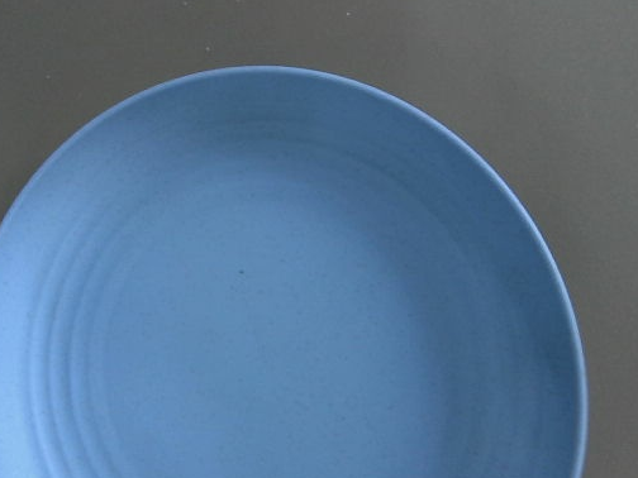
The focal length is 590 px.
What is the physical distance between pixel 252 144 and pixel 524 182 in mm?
104

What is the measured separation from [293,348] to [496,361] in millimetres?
74

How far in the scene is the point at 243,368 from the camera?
9.03 inches

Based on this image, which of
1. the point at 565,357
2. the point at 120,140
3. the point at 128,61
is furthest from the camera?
the point at 128,61

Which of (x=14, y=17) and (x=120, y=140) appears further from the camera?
(x=14, y=17)

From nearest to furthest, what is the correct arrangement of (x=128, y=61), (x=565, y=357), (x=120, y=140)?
(x=565, y=357) < (x=120, y=140) < (x=128, y=61)

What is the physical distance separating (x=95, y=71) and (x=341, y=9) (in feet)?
0.359

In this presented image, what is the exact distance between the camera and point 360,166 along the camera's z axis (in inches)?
8.70

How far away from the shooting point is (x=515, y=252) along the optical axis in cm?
20.3

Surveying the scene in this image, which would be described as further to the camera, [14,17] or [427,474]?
[14,17]

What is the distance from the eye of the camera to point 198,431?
0.231m

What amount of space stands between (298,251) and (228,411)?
69 millimetres

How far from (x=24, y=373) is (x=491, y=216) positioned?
7.41 inches

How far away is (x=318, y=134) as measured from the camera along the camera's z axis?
0.721 ft

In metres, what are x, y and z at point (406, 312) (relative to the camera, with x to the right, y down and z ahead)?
(0.033, 0.028, 0.220)

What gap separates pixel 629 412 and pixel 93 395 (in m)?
0.202

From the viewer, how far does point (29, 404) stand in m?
0.227

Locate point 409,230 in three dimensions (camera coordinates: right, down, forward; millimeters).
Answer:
(34, -3, 220)

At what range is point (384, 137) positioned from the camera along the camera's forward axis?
0.696 feet

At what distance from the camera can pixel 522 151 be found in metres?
0.223

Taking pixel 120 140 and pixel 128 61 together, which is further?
pixel 128 61

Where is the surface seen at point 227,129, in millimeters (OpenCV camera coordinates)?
(-35, -42, 223)

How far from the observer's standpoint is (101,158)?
0.721 ft
